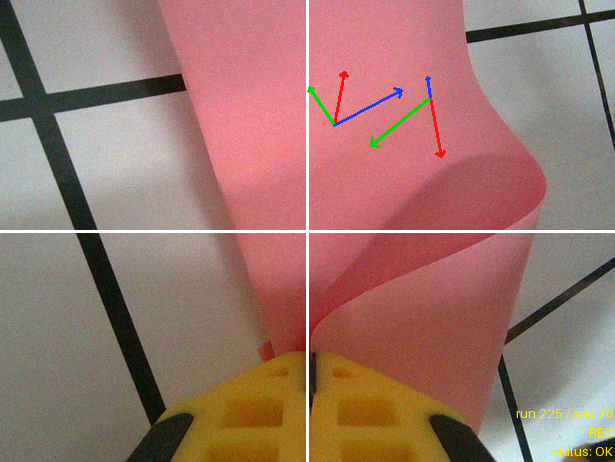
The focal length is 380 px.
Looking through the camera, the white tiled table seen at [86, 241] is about 7.7 cm away.
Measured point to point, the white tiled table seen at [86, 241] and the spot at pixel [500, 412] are 13.3 cm apart.
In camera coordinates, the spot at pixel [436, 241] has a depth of 11.5 cm.
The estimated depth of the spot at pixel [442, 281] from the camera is 11.4 cm.
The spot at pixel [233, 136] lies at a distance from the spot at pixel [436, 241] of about 6.7 cm.
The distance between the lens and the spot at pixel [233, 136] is 8.9 cm.
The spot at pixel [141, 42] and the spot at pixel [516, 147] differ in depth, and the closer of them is the spot at pixel [141, 42].
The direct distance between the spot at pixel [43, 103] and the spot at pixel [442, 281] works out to 10.9 cm.
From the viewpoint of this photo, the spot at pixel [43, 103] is 7.5 cm away.
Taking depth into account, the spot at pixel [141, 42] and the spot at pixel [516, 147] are 12.2 cm apart.
